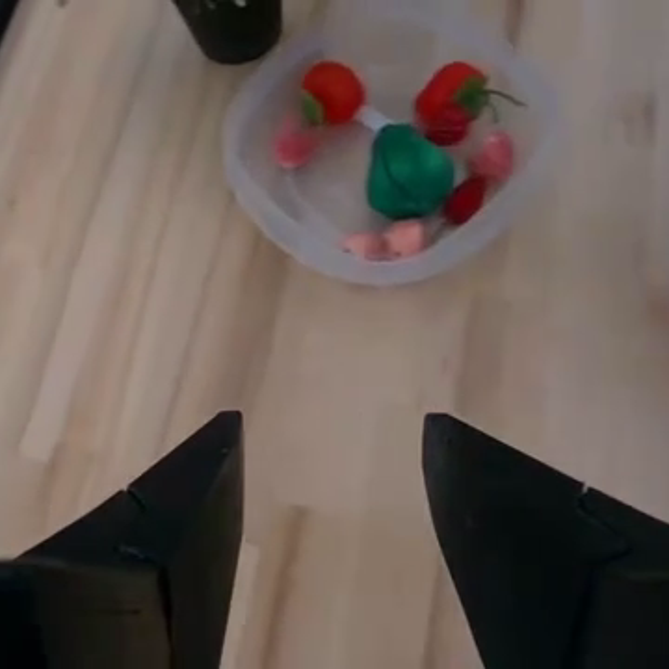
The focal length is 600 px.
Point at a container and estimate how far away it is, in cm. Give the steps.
Pixel: (322, 183)
Endpoints: (282, 248), (493, 36)
Size in the image = sqrt((493 - 282)^2 + (248 - 36)^2) = 299 px
Real size ≈ 18.2 cm
Depth = focal length * real size / size in the image = 600 * 18.2 / 299 = 36.5 cm
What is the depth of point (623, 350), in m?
0.329
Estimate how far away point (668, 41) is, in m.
0.383
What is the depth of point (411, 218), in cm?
34.7
